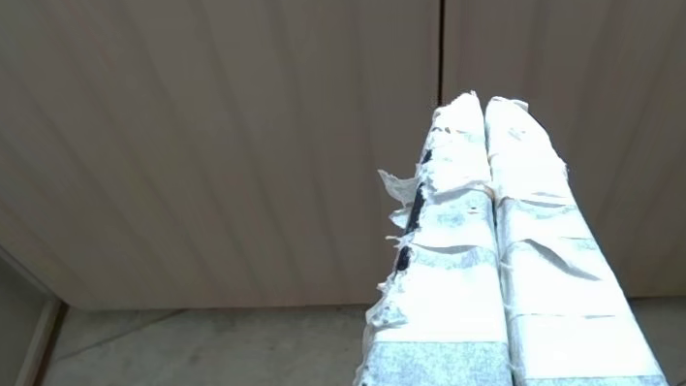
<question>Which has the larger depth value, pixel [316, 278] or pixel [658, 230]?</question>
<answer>Pixel [316, 278].</answer>
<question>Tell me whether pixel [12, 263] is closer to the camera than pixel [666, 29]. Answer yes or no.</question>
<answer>No.</answer>
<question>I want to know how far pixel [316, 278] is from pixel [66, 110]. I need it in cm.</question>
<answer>~32 centimetres.</answer>
